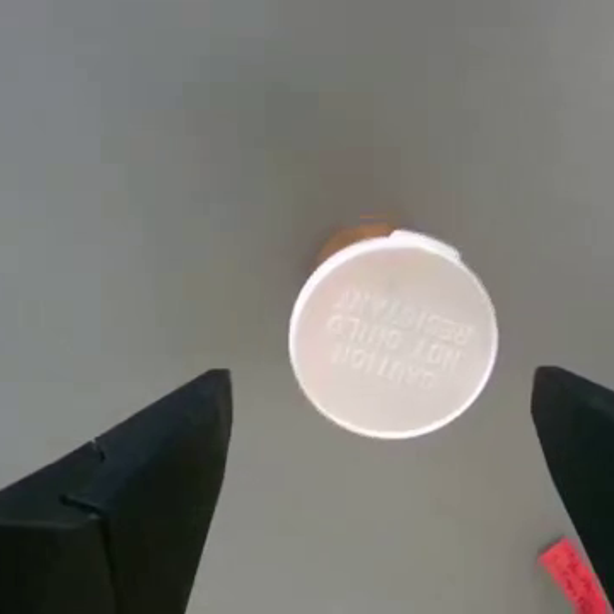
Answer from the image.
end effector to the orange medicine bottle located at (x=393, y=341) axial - 0.6 inches
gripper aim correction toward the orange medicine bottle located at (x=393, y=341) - 0.0 inches left, 0.3 inches up
